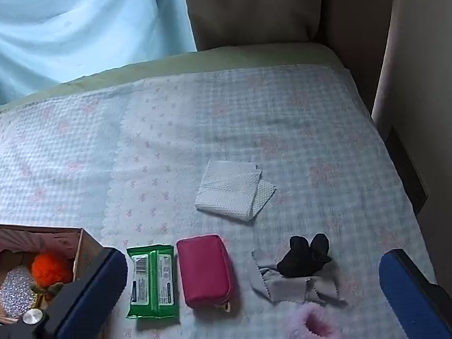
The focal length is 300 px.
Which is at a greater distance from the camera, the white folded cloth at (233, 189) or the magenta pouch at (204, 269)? It would be the white folded cloth.
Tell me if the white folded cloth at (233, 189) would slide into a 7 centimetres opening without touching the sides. no
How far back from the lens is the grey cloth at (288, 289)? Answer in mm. It's roughly 386 millimetres from the lens.
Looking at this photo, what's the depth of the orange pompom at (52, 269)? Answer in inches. Roughly 15.3 inches from the viewpoint.
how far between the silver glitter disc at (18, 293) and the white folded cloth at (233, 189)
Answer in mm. Straight line: 457 millimetres.
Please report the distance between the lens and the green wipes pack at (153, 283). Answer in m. 0.401 metres or so.
